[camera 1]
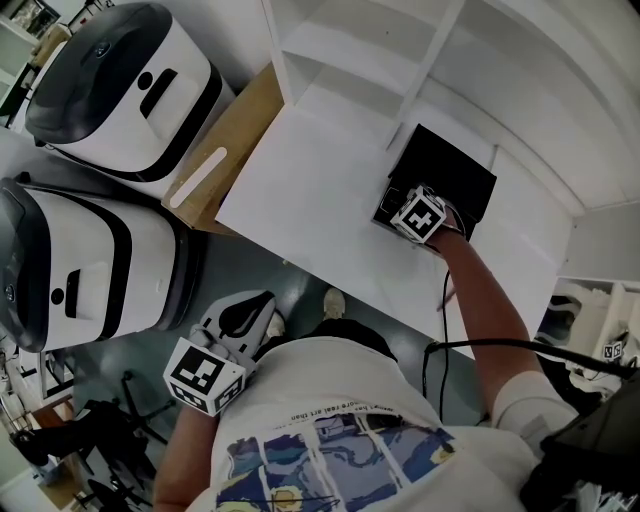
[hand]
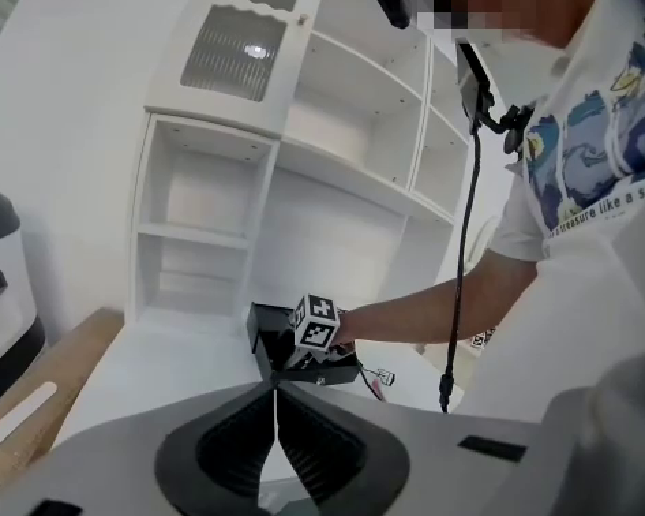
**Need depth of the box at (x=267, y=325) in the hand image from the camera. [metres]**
Close to 0.487 meters.

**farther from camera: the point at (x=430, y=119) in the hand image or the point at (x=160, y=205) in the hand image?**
The point at (x=430, y=119) in the hand image is the more distant one.

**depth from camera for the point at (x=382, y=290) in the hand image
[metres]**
I'd estimate 1.002 meters.

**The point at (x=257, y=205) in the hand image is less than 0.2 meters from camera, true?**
No.

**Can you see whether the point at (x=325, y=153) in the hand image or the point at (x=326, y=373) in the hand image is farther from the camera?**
That would be the point at (x=325, y=153) in the hand image.

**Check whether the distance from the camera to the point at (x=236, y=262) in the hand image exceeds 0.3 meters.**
Yes.

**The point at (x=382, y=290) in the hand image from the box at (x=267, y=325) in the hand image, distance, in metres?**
~0.670 meters

